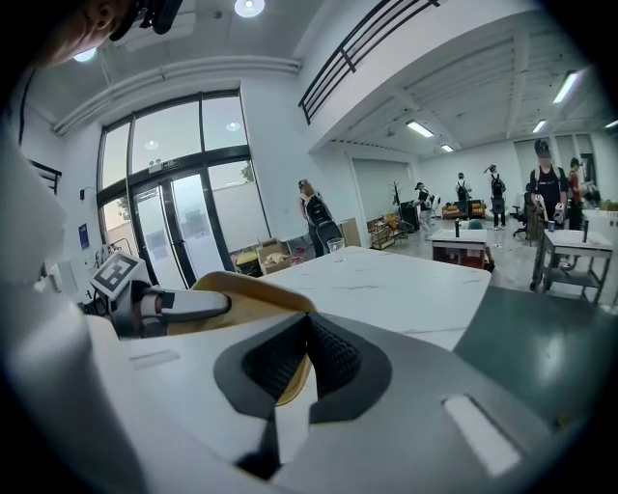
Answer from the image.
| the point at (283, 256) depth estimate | 7 feet. |
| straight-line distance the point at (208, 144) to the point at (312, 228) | 9 feet. |
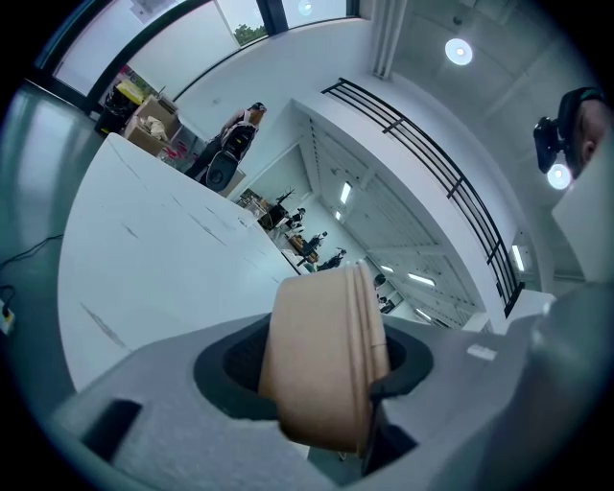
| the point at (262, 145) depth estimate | 9 feet. |
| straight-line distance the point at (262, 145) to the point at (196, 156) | 5 feet. |
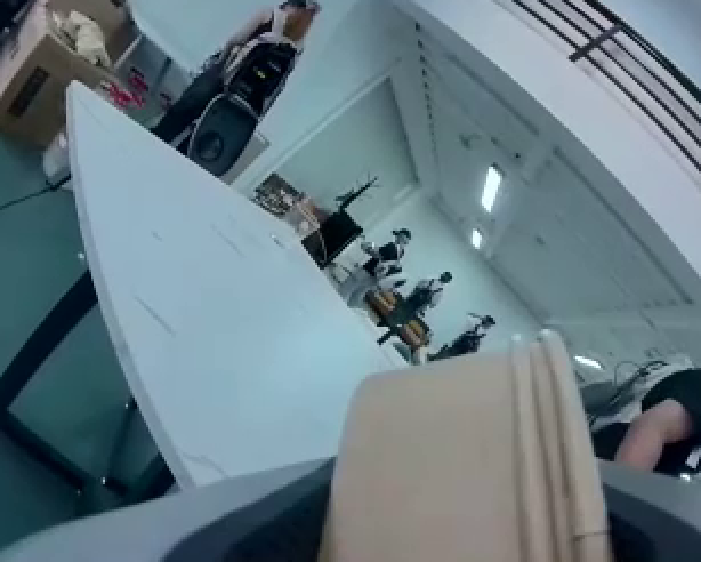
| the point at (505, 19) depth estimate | 7 feet. |
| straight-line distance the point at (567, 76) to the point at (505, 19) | 2 feet. |
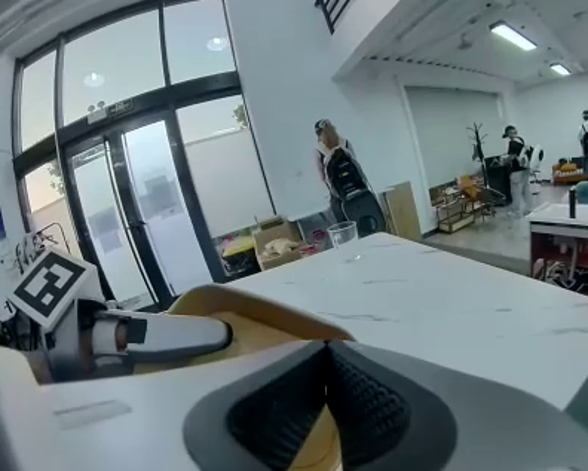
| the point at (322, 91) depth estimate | 9 feet. |
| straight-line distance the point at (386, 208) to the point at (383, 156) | 3 feet. |
